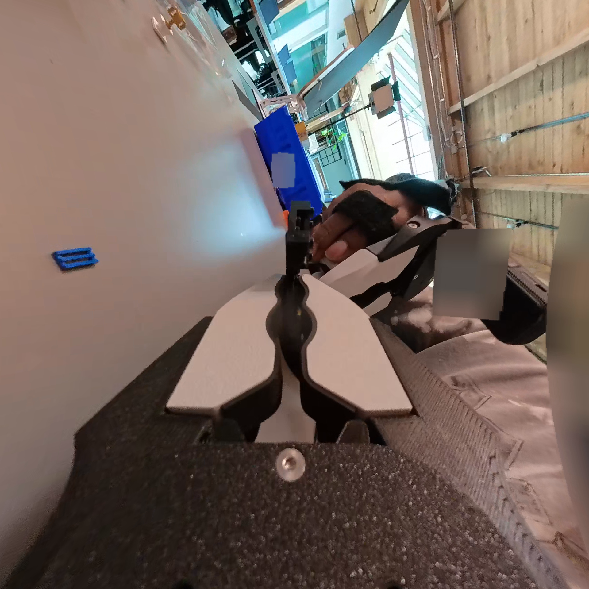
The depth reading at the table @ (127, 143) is 17 cm.
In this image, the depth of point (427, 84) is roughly 425 cm.
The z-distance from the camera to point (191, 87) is 32 cm.
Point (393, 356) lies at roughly 8 cm from the camera.
